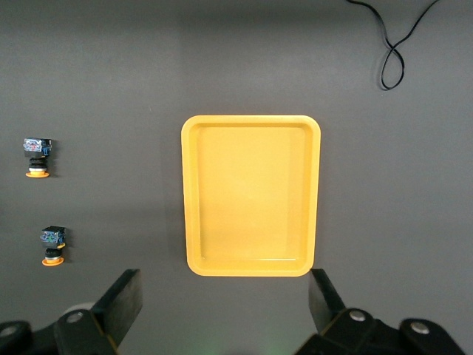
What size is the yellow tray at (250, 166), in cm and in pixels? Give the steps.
Actual span ≈ 33.4 cm
Opposite edges: (250, 115), (250, 275)
Apparent span = 275 - 115 = 160 px
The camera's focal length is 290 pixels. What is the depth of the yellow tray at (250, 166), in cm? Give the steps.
Depth = focal length * actual span / apparent span = 290 * 33.4 / 160 = 60.5 cm
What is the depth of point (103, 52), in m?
0.546
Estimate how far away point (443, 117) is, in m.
0.556
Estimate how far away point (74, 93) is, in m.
0.564
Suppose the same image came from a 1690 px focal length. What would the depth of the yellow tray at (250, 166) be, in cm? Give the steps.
Depth = focal length * actual span / apparent span = 1690 * 33.4 / 160 = 352.8 cm
